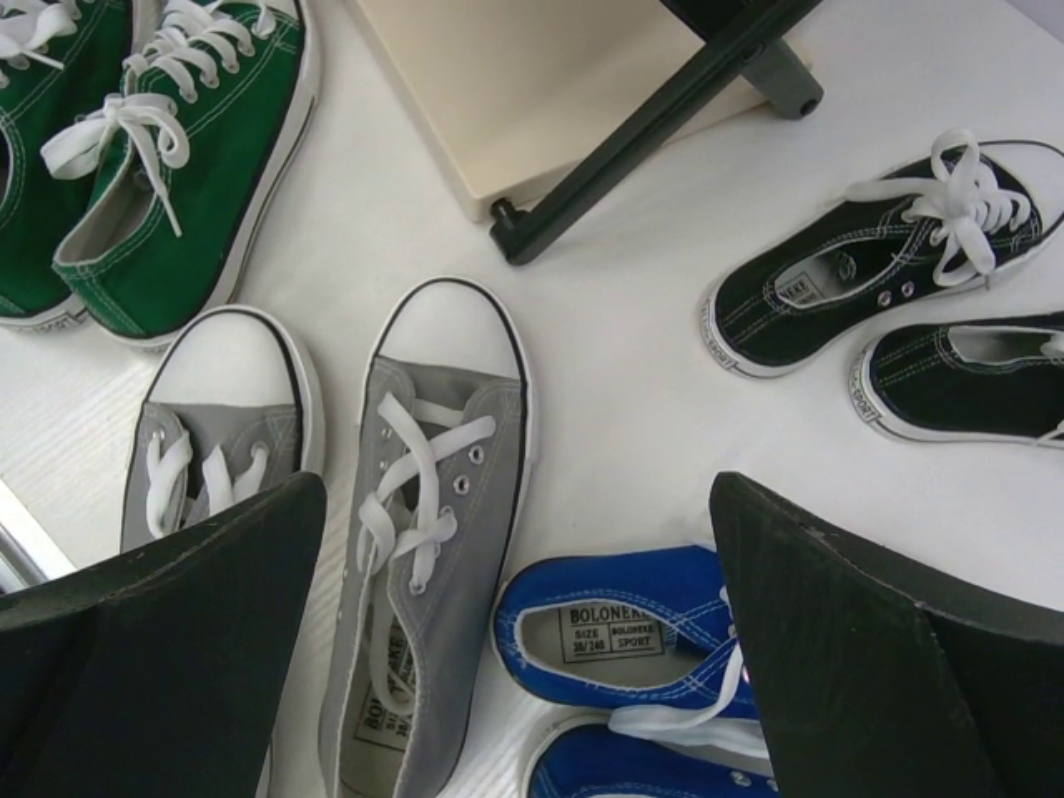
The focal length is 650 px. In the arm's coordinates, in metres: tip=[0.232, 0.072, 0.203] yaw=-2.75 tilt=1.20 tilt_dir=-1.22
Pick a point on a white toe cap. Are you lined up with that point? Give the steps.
White toe cap: pixel (449, 323)
Spot straight below the gripper: (482, 556)
Error right in the image ≈ -0.019 m
Error up in the image ≈ 0.111 m
Image right, in the arm's axes = (cos(yaw), sin(yaw)) = (cos(-2.75), sin(-2.75)) = (-0.924, -0.382)
Image up, in the arm's axes = (-sin(yaw), cos(yaw)) = (0.382, -0.924)
Move = error right × image right + error up × image up = -0.019 × (-0.924, -0.382) + 0.111 × (0.382, -0.924) = (0.060, -0.095) m
New position = tip + move = (0.232, 0.072) + (0.060, -0.095) = (0.292, -0.023) m
Length of the move = √(0.060² + (-0.095)²) = 0.112 m
Lined up (within 0.02 m)? 0.112 ≥ 0.02, so no
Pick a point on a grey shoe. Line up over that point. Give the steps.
Grey shoe: pixel (444, 449)
Spot straight below the gripper: (482, 556)
Error right in the image ≈ -0.018 m
Error up in the image ≈ 0.042 m
Image right, in the arm's axes = (cos(yaw), sin(yaw)) = (cos(-2.75), sin(-2.75)) = (-0.924, -0.382)
Image up, in the arm's axes = (-sin(yaw), cos(yaw)) = (0.382, -0.924)
Move = error right × image right + error up × image up = -0.018 × (-0.924, -0.382) + 0.042 × (0.382, -0.924) = (0.033, -0.032) m
New position = tip + move = (0.232, 0.072) + (0.033, -0.032) = (0.265, 0.040) m
Length of the move = √(0.033² + (-0.032)²) = 0.046 m
Lined up before moving (within 0.02 m)? 0.046 ≥ 0.02, so no
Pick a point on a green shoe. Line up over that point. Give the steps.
Green shoe: pixel (187, 150)
Spot straight below the gripper: (482, 556)
Error right in the image ≈ -0.136 m
Error up in the image ≈ 0.165 m
Image right, in the arm's axes = (cos(yaw), sin(yaw)) = (cos(-2.75), sin(-2.75)) = (-0.924, -0.382)
Image up, in the arm's axes = (-sin(yaw), cos(yaw)) = (0.382, -0.924)
Move = error right × image right + error up × image up = -0.136 × (-0.924, -0.382) + 0.165 × (0.382, -0.924) = (0.189, -0.101) m
New position = tip + move = (0.232, 0.072) + (0.189, -0.101) = (0.421, -0.029) m
Length of the move = √(0.189² + (-0.101)²) = 0.214 m
Lined up before moving (within 0.02 m)? 0.214 ≥ 0.02, so no
